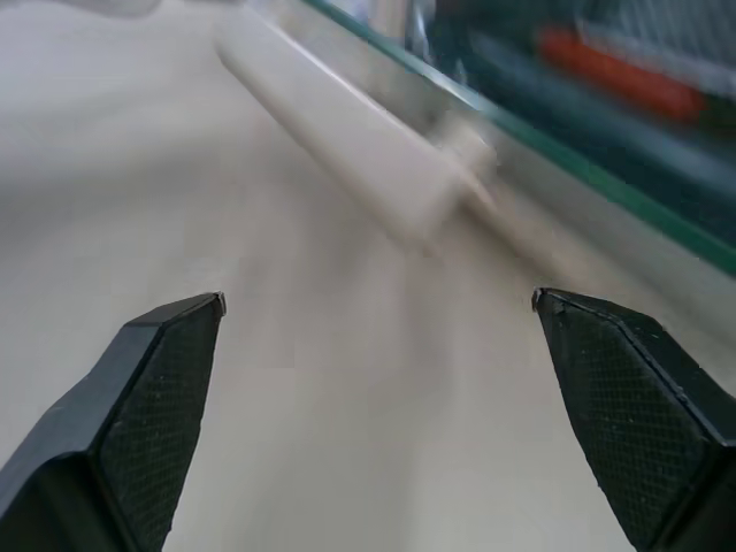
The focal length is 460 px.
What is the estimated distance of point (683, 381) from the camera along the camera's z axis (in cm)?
6.2

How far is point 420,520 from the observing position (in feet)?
0.479

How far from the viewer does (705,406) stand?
58 millimetres

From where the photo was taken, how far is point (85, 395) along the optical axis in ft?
0.200

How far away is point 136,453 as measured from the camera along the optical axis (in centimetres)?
6.2

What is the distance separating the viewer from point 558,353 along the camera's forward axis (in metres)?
0.093

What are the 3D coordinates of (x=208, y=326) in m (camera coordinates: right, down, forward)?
(-0.031, 0.010, 0.091)

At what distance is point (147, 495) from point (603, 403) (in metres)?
0.073

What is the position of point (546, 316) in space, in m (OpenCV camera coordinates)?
(0.041, 0.009, 0.099)

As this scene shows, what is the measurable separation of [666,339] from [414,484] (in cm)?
11.0

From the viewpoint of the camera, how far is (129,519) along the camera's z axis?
6.0 centimetres

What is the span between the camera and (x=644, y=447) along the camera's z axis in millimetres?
65

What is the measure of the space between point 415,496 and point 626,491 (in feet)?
0.313

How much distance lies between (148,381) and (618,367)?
7.2cm

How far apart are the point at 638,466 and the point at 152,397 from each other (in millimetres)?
73

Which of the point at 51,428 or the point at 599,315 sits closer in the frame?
the point at 51,428

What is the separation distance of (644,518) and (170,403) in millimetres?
74

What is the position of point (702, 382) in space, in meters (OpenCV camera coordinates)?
(0.047, 0.015, 0.062)

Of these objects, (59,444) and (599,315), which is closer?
(59,444)

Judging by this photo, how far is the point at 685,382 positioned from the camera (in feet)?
0.203

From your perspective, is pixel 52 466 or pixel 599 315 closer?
pixel 52 466
